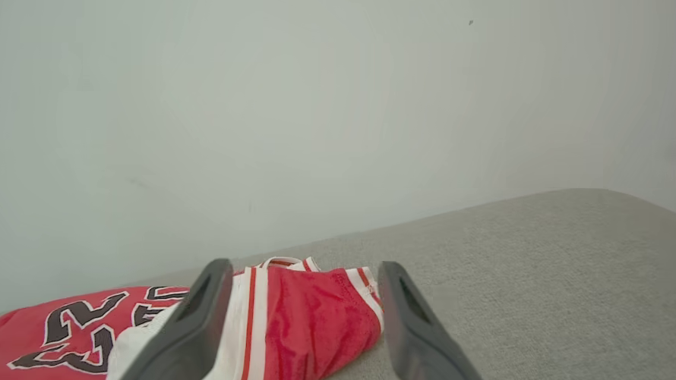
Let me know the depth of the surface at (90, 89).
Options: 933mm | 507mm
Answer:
507mm
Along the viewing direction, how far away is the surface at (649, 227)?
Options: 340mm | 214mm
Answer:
340mm
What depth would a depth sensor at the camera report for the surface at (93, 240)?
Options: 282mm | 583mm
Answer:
583mm
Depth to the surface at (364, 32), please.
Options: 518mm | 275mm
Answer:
518mm
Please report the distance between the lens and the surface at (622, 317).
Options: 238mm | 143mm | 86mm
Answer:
238mm
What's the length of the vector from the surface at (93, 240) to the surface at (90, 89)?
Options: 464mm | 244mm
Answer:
244mm
